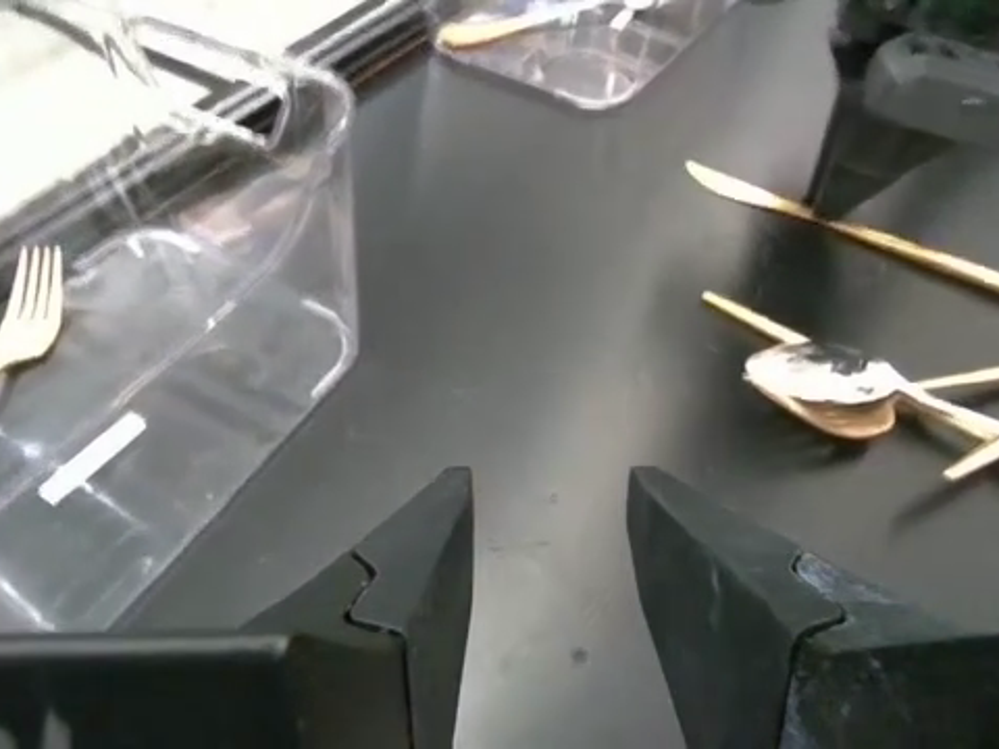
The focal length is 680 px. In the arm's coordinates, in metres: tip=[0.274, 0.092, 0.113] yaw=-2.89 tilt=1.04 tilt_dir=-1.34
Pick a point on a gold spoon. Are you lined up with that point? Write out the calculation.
Gold spoon: pixel (827, 385)
Where the gripper would land if lowered vertically: (511, 699)
Error right in the image: about 0.124 m
Error up in the image: about 0.111 m
Image right, in the arm's axes = (cos(yaw), sin(yaw)) = (cos(-2.89), sin(-2.89)) = (-0.969, -0.249)
Image up, in the arm's axes = (-sin(yaw), cos(yaw)) = (0.249, -0.969)
Move = error right * image right + error up * image up = 0.124 * (-0.969, -0.249) + 0.111 * (0.249, -0.969) = (-0.093, -0.138) m
Target = tip + move = (0.274, 0.092) + (-0.093, -0.138) = (0.181, -0.046) m
Length of the move = sqrt((-0.093)^2 + (-0.138)^2) = 0.166 m
Lined up (within 0.02 m)? 0.166 >= 0.02, so no
